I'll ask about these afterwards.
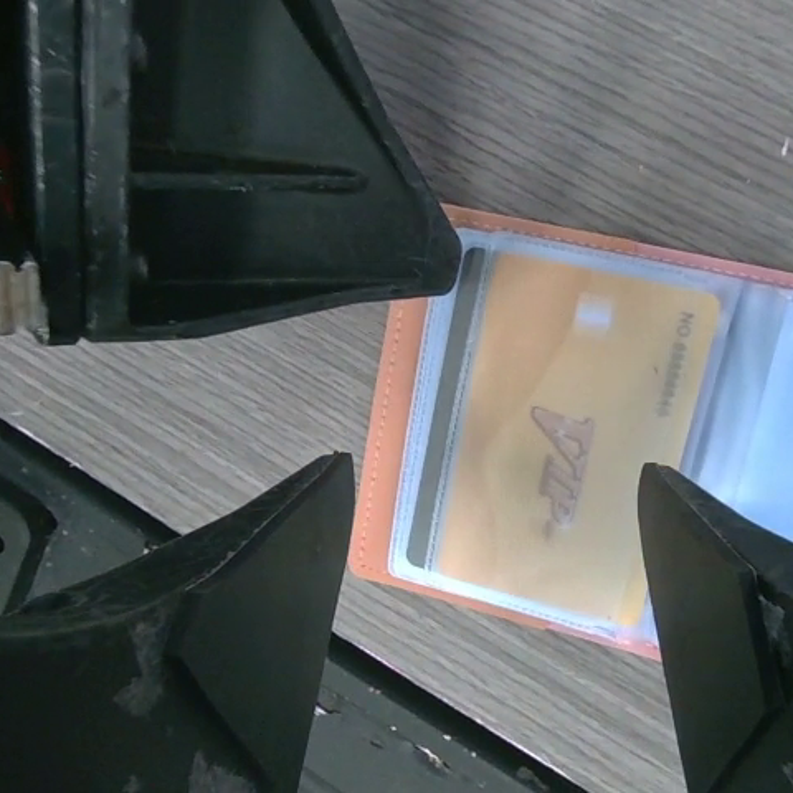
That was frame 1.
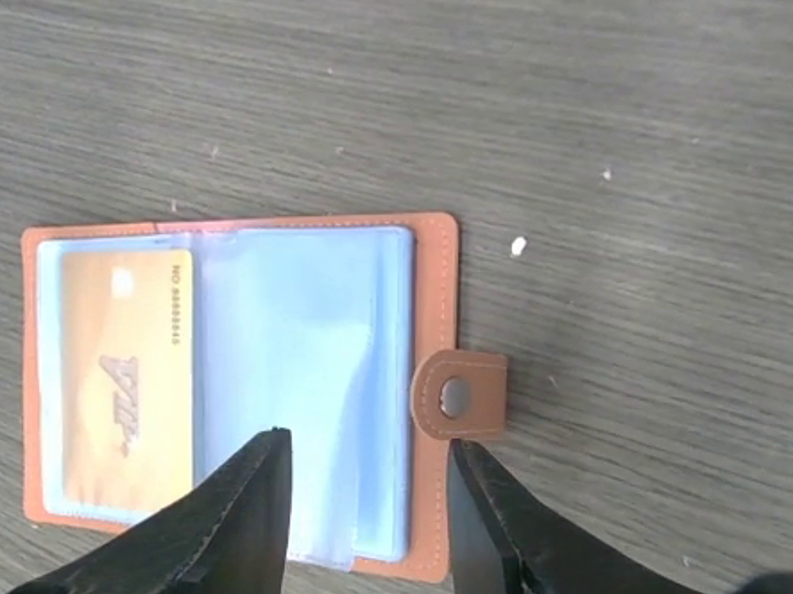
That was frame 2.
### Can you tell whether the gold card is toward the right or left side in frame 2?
left

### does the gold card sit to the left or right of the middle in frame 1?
right

